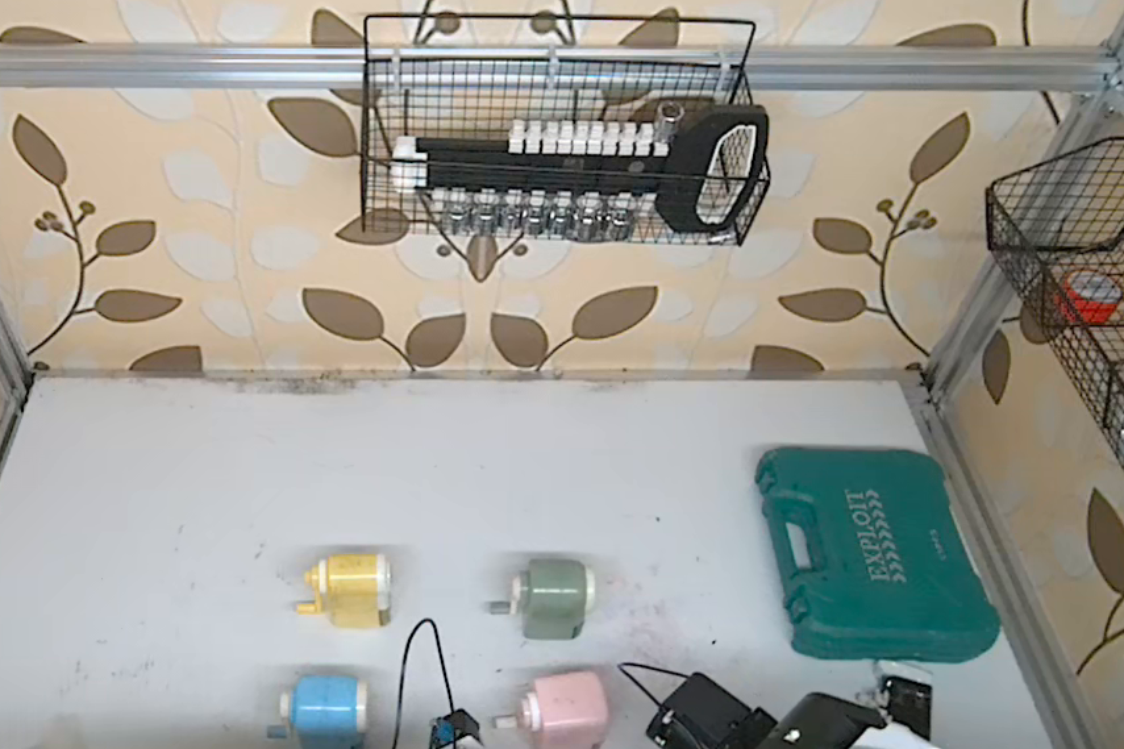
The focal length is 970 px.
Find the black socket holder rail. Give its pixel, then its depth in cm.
(704, 161), 84.4 cm
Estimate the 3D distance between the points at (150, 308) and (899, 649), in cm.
91.8
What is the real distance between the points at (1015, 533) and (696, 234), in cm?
57.2
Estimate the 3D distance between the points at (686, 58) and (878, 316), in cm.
46.6
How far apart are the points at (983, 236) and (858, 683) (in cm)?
44.1
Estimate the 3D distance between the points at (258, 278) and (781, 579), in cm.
67.9
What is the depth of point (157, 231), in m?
1.10
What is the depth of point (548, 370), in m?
1.26
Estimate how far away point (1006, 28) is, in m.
0.92
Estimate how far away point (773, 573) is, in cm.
104.2
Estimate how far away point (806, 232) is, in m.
1.10
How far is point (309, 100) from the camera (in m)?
0.97
